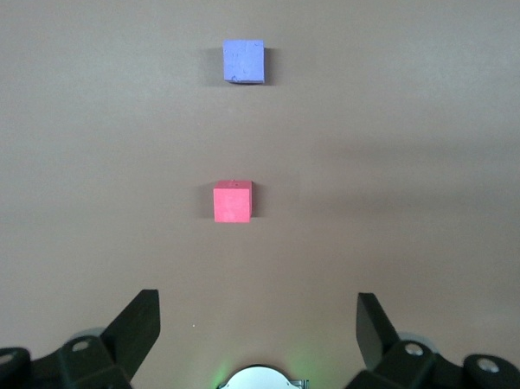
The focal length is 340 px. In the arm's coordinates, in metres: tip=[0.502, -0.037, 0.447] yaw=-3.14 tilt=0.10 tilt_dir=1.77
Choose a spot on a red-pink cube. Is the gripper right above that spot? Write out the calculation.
Red-pink cube: at (231, 194)
Spot straight below the gripper: (268, 172)
Error right in the image ~ -0.062 m
Error up in the image ~ -0.026 m
Image right, in the arm's axes = (cos(yaw), sin(yaw)) = (cos(-3.14), sin(-3.14)) = (-1.000, -0.002)
Image up, in the arm's axes = (-sin(yaw), cos(yaw)) = (0.002, -1.000)
Move = error right * image right + error up * image up = -0.062 * (-1.000, -0.002) + (-0.026) * (0.002, -1.000) = (0.062, 0.026) m
New position = tip + move = (0.502, -0.037) + (0.062, 0.026) = (0.564, -0.011) m
Length of the move = sqrt(0.062**2 + 0.026**2) = 0.067 m
Lined up (within 0.02 m)? 0.067 >= 0.02, so no
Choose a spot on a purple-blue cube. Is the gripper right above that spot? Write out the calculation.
Purple-blue cube: at (243, 55)
Spot straight below the gripper: (268, 172)
Error right in the image ~ -0.034 m
Error up in the image ~ 0.190 m
Image right, in the arm's axes = (cos(yaw), sin(yaw)) = (cos(-3.14), sin(-3.14)) = (-1.000, -0.002)
Image up, in the arm's axes = (-sin(yaw), cos(yaw)) = (0.002, -1.000)
Move = error right * image right + error up * image up = -0.034 * (-1.000, -0.002) + 0.190 * (0.002, -1.000) = (0.034, -0.190) m
New position = tip + move = (0.502, -0.037) + (0.034, -0.190) = (0.536, -0.227) m
Length of the move = sqrt(0.034**2 + (-0.190)**2) = 0.193 m
Lined up (within 0.02 m)? 0.193 >= 0.02, so no
